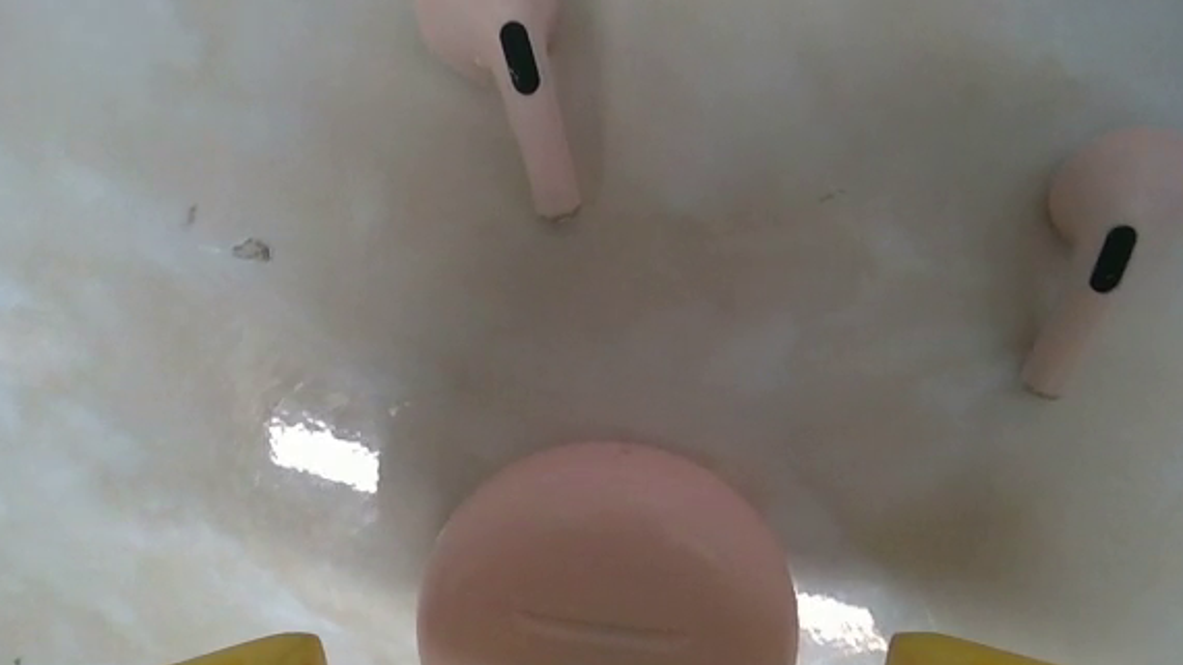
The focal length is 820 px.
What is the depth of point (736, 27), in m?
0.100
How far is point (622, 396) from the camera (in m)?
0.112
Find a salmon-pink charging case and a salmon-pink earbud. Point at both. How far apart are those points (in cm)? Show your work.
Salmon-pink charging case: pixel (608, 616), depth: about 9.7 cm
Salmon-pink earbud: pixel (487, 5), depth: about 9.5 cm
Offset across the image: about 7.3 cm
Depth offset = 9.7 - 9.5 = 0.2 cm
Total distance = sqrt(offset across the image^2 + depth offset^2) = sqrt(7.3^2 + 0.2^2) = 7.3 cm
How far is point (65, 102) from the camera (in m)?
0.109
